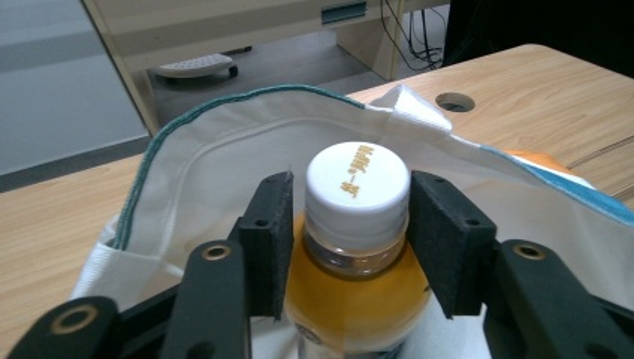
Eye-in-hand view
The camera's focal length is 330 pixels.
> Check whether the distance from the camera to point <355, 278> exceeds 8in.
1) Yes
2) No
2)
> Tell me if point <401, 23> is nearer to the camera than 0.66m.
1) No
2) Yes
1)
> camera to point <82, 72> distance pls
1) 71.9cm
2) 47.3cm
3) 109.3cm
3)
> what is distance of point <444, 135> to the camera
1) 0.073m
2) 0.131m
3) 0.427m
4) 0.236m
2)
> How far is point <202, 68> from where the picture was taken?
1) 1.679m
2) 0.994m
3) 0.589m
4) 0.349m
1)
